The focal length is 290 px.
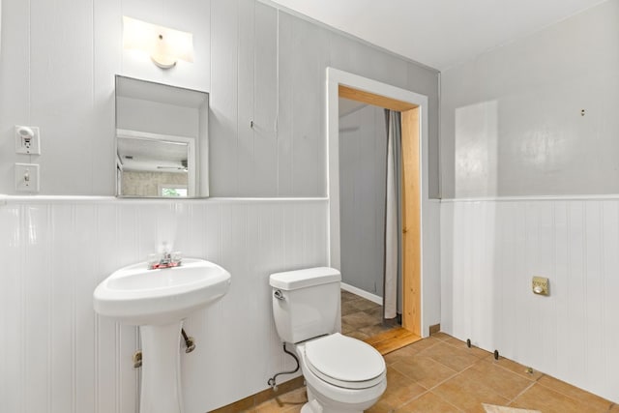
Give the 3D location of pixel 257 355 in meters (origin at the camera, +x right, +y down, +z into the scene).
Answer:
(-0.30, 0.87, 1.70)

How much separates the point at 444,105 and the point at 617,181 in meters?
1.30

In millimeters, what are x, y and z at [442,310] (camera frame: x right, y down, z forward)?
(1176, 924, 2570)

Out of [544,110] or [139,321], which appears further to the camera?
[544,110]

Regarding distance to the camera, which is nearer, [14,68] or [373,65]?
[14,68]

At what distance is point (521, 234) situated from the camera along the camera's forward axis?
2.07m

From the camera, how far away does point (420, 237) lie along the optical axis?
2482mm

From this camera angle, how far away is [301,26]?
1.86 meters

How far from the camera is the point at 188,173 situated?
1515 mm

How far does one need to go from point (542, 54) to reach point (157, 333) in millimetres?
2796

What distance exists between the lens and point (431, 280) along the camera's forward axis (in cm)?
253

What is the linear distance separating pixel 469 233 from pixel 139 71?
8.19 feet

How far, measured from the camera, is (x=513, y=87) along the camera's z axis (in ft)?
6.93

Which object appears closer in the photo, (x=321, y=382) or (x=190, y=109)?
(x=321, y=382)

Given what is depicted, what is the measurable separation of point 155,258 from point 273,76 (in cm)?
122

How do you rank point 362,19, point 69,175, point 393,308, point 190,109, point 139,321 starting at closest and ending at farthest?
point 139,321
point 69,175
point 190,109
point 362,19
point 393,308

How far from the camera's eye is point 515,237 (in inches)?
82.7

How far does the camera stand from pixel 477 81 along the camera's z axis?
7.66 ft

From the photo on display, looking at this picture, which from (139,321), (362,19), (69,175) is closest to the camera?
(139,321)

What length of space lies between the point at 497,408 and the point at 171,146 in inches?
89.6

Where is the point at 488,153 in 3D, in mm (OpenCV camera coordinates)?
(1390, -412, 2252)

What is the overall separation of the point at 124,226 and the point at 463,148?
2.47 metres

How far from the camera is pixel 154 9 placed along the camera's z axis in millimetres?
1449
